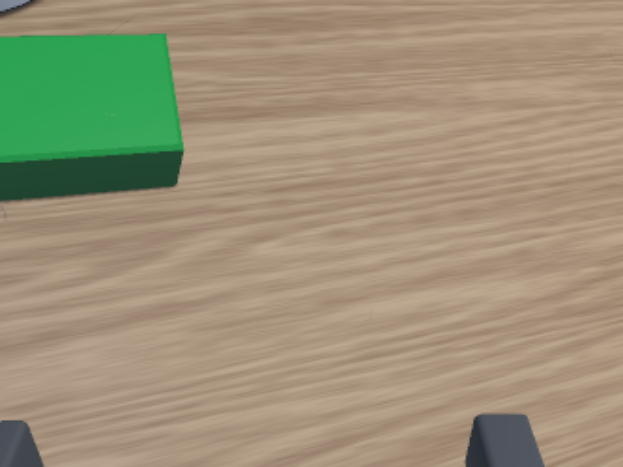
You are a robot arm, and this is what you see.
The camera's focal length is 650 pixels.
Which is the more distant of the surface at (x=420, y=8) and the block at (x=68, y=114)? The surface at (x=420, y=8) is the farther one.
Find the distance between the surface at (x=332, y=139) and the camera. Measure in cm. 24 cm.
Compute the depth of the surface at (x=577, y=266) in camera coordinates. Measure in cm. Close to 25 cm.
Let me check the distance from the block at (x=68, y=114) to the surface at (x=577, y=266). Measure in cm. About 19 cm apart.
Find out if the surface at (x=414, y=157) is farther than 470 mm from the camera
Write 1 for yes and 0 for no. 0
